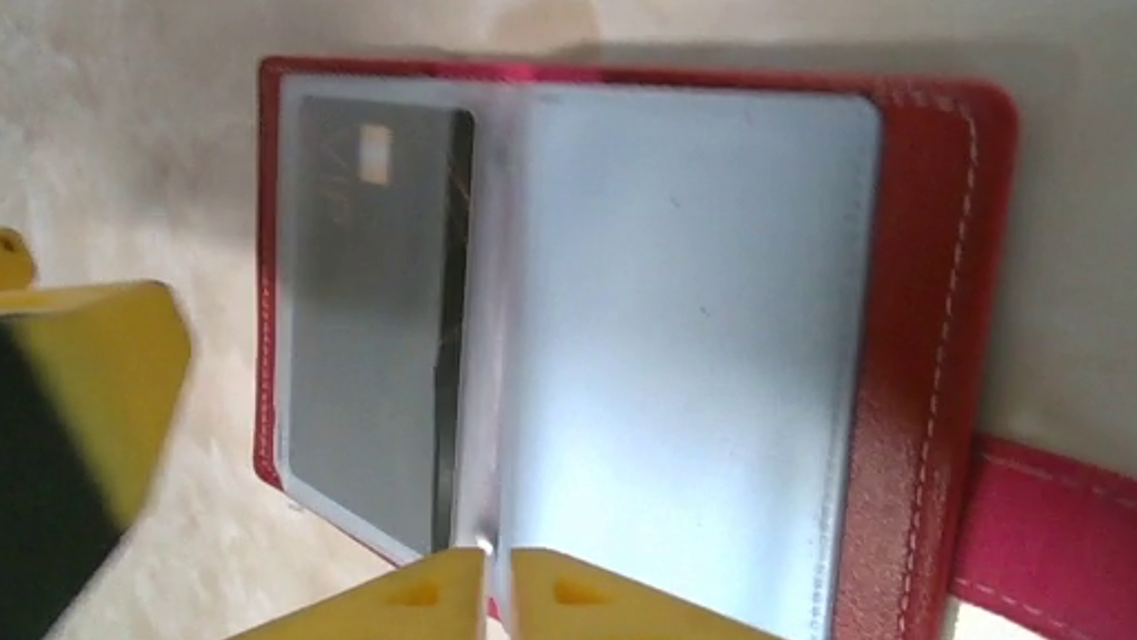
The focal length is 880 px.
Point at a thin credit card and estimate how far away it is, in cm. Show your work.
Position in the image: (376, 278)
Opposite edges: (363, 515), (386, 105)
Apparent size = √((386 - 363)² + (515 - 105)²) = 411 px
True size ≈ 8.7 cm
Depth = focal length × true size / apparent size = 880 × 8.7 / 411 = 18.6 cm
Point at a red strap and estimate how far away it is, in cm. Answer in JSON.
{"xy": [1078, 552], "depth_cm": 9.8}
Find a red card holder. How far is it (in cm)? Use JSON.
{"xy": [949, 130], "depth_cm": 10.1}
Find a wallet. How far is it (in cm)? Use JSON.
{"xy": [649, 323], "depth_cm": 13.1}
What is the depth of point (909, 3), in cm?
10.6
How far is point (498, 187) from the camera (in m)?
0.151
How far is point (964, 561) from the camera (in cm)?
10.7
